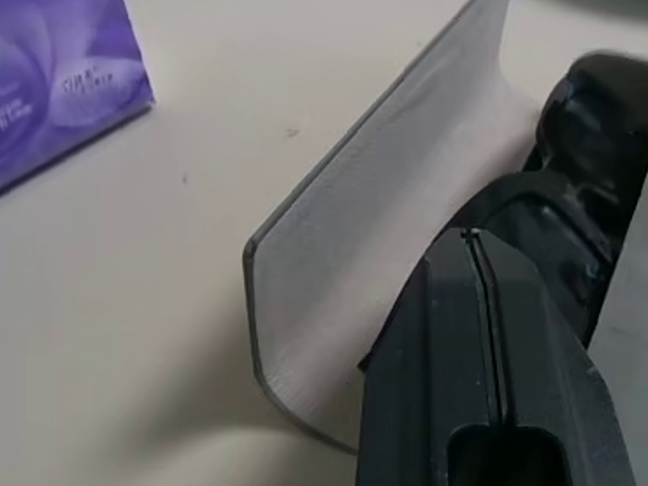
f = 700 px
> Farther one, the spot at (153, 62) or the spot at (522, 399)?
the spot at (153, 62)
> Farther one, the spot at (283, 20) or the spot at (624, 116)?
the spot at (283, 20)
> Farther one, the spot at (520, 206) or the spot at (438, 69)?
the spot at (438, 69)
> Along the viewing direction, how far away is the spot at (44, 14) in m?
around 0.216 m
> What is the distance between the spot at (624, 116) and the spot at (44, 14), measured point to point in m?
around 0.175 m
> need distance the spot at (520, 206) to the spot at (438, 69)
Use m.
around 0.051 m
